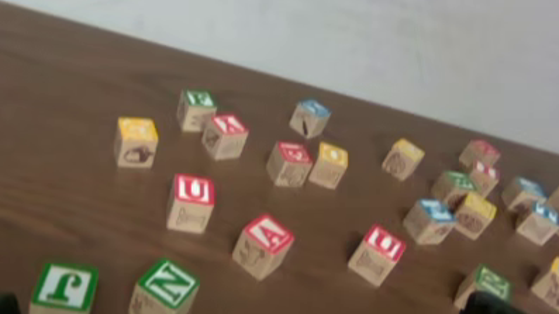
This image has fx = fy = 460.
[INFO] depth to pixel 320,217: 41.7cm
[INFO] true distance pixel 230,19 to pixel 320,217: 29.8cm
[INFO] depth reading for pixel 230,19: 57.9cm
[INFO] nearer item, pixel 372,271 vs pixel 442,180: pixel 372,271
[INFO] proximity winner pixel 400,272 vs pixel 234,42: pixel 400,272
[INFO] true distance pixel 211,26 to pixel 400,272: 37.4cm
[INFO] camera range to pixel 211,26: 58.1cm
